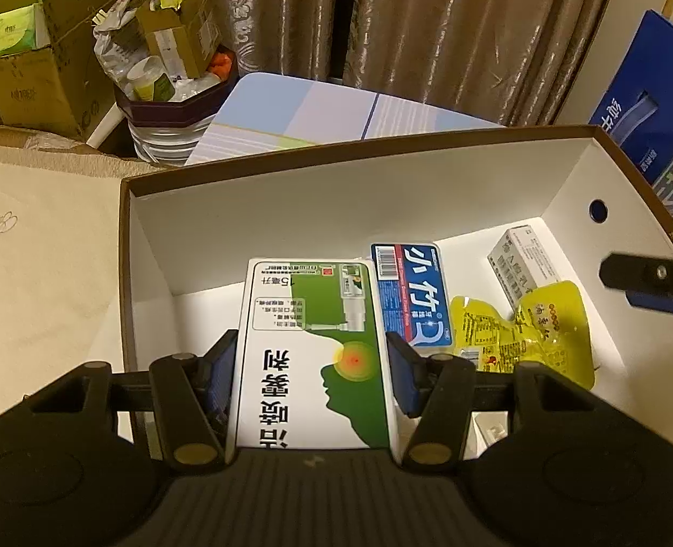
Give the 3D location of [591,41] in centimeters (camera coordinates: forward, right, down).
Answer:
(91.4, 81.9, -69.9)

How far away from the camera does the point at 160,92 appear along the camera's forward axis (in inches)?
28.38

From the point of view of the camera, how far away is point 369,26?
1104 millimetres

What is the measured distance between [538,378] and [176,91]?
0.866 meters

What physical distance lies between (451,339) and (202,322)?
164 millimetres

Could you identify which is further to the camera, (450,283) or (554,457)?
(450,283)

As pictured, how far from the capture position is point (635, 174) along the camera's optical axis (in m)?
0.235

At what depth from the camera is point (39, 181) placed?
0.653 m

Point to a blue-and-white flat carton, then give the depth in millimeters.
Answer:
[413,298], 253 millimeters

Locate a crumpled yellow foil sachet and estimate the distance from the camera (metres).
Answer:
[523,336], 0.248 metres

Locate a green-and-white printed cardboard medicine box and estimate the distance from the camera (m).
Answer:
(313, 352), 0.108 m

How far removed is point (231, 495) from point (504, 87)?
1433 millimetres

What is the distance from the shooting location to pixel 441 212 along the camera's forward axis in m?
0.281

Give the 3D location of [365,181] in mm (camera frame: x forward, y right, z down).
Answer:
(225, 17, -52)

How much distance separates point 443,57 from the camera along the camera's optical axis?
1173mm

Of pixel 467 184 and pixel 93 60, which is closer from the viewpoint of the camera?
pixel 467 184

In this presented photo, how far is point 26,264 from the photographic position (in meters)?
0.552

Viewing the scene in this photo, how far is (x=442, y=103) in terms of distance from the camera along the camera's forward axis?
133.3 centimetres

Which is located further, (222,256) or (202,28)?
(202,28)

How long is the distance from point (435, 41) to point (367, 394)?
1.337 m
